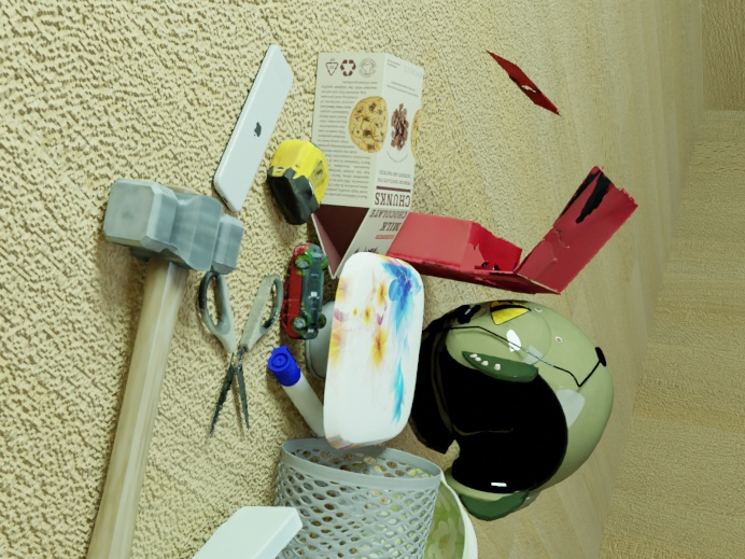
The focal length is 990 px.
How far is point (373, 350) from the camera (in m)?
0.952
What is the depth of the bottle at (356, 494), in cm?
109.7
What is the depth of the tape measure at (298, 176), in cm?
88.9
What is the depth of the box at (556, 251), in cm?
104.6
